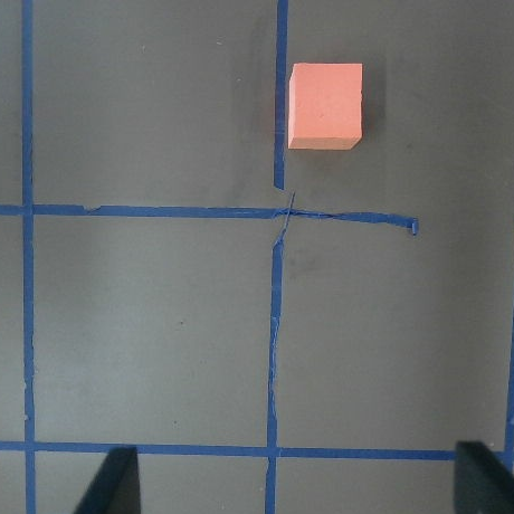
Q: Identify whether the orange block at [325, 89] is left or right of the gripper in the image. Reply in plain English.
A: Compared with the jaws, the orange block at [325, 89] is off to the right.
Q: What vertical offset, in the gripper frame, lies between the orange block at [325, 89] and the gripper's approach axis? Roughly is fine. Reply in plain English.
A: For the arm to point straight at the orange block at [325, 89], its up/down shift in the gripper's own frame is 7 inches up.
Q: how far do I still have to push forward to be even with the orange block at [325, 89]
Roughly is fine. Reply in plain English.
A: Ignoring sideways offset, the orange block at [325, 89] is ahead of the fingertips along the gripper's pointing direction by 11 inches.
